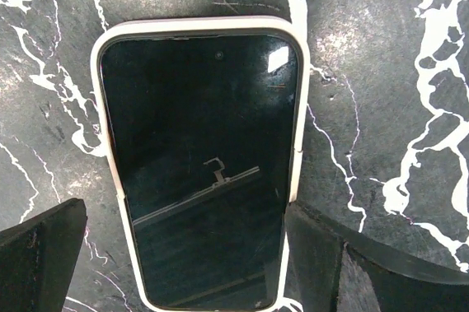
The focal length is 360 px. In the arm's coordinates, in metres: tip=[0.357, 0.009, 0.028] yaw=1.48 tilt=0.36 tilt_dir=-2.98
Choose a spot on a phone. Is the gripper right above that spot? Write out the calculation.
Phone: pixel (200, 79)
Going straight down, the gripper lands at: (185, 198)
Error right in the picture ≈ 0.006 m
Error up in the picture ≈ 0.053 m
Picture right, in the arm's axes = (cos(yaw), sin(yaw)) = (cos(1.48), sin(1.48)) = (0.091, 0.996)
Picture up, in the arm's axes = (-sin(yaw), cos(yaw)) = (-0.996, 0.091)
Move = error right * picture right + error up * picture up = 0.006 * (0.091, 0.996) + 0.053 * (-0.996, 0.091) = (-0.052, 0.011) m
Goal = tip + move = (0.357, 0.009) + (-0.052, 0.011) = (0.305, 0.020) m
Length of the move = sqrt((-0.052)^2 + 0.011^2) = 0.053 m
Lined up (within 0.02 m)? 0.053 >= 0.02, so no
